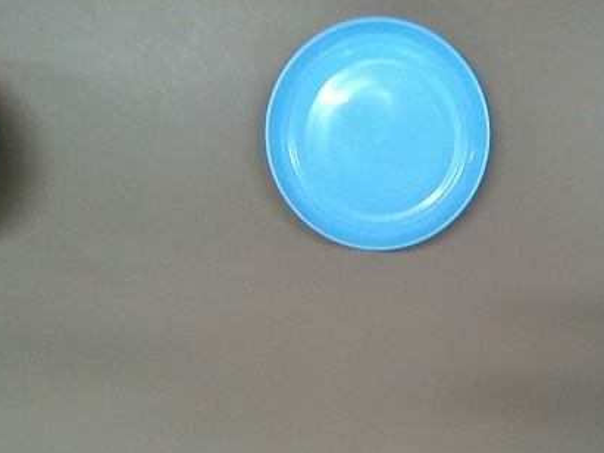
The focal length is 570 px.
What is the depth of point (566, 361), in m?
0.568
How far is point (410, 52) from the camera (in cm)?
49.4
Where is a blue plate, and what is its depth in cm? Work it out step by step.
Location: (378, 134)
Edges: (377, 18), (377, 249)
Apparent size = 249 − 18 = 231 px
Physical size ≈ 19.9 cm
Distance from the camera = focal length × physical size / apparent size = 570 × 19.9 / 231 = 49.1 cm
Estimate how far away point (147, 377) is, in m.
0.590
